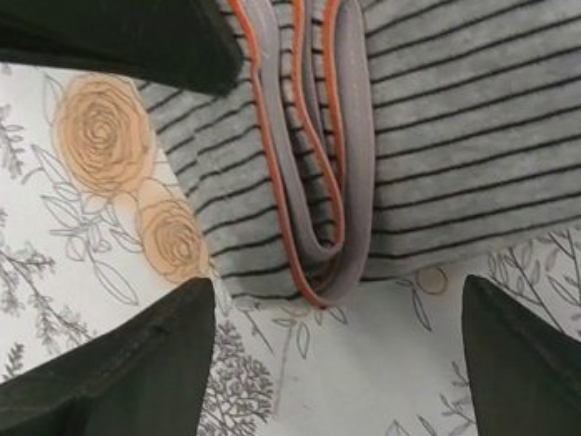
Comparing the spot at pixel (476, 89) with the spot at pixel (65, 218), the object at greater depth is the spot at pixel (65, 218).
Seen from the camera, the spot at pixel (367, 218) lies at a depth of one hundred fifty-three millimetres.
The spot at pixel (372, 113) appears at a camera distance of one hundred fifty-four millimetres.
